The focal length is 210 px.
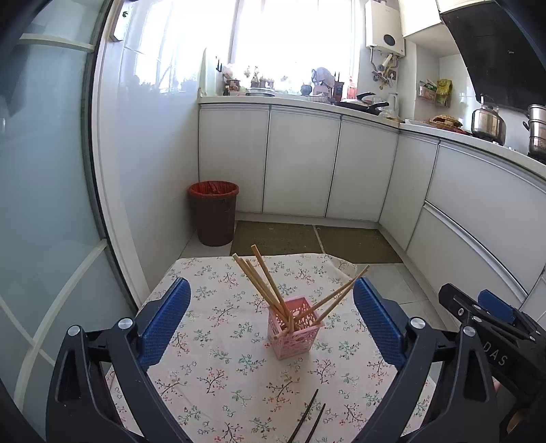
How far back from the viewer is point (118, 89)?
35.5cm

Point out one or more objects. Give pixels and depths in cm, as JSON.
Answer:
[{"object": "brown bin", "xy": [214, 213], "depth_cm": 100.7}, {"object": "bench", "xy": [218, 378], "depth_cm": 29.0}, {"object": "white cabinets", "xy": [300, 164], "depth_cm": 117.5}]

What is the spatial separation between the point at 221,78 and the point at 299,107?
767 mm

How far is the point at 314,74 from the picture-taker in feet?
3.854

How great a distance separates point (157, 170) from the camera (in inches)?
27.14

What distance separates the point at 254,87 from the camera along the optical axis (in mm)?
1432

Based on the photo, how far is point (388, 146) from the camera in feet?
3.634

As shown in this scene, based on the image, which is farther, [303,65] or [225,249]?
[303,65]

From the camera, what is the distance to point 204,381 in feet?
0.915

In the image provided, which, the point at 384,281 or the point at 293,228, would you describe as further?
the point at 293,228

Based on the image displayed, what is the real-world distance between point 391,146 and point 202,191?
3.842ft

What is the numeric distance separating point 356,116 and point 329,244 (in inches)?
30.50

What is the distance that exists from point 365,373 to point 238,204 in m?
1.146

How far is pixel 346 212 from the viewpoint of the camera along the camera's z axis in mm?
1332

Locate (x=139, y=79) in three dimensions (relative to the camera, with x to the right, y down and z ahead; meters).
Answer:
(-0.407, -0.436, 0.429)

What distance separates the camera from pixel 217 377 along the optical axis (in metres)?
0.291

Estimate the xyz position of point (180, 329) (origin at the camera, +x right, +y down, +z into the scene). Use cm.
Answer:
(-19.7, 22.5, 37.3)
